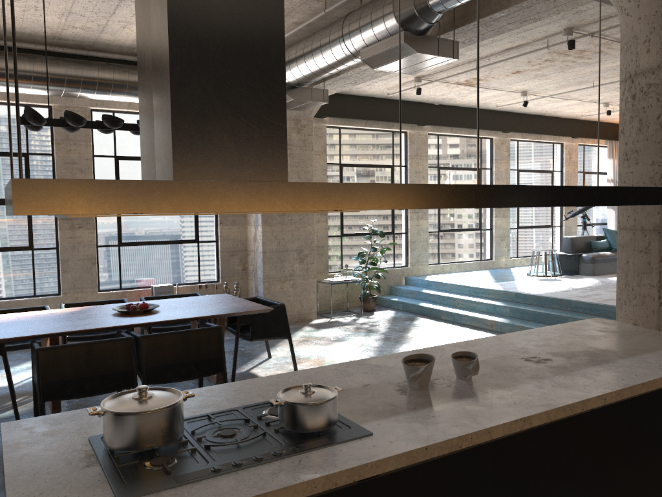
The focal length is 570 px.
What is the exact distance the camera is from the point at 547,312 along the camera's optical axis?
762 cm

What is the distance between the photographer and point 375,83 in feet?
29.1

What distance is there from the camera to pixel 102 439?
6.27 feet

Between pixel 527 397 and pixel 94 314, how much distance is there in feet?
14.5

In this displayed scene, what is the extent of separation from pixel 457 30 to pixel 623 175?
2.28m

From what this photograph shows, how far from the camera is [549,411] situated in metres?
2.12

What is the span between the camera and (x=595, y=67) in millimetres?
8094

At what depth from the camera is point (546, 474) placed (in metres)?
2.13

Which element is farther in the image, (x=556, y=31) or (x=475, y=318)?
(x=475, y=318)

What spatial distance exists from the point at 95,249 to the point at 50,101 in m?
2.01

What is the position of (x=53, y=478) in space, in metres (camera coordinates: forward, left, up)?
(1.64, 0.79, -0.66)

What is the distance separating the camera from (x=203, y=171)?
1730 mm

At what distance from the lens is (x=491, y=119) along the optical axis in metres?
11.4

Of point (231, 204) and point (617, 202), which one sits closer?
point (231, 204)

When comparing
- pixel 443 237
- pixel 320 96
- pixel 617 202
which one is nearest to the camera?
pixel 617 202

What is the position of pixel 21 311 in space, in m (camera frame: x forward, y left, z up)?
(6.04, 3.26, -0.66)

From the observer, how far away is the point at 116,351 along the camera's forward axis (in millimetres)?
4459

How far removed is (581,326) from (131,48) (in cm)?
628

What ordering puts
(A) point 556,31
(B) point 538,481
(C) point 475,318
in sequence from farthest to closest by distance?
(C) point 475,318 > (A) point 556,31 > (B) point 538,481

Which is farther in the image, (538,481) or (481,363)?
(481,363)

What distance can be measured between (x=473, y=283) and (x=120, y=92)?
6.16 m

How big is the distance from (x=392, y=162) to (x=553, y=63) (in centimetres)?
348

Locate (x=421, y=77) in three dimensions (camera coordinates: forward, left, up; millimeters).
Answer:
(8506, -1338, 2537)
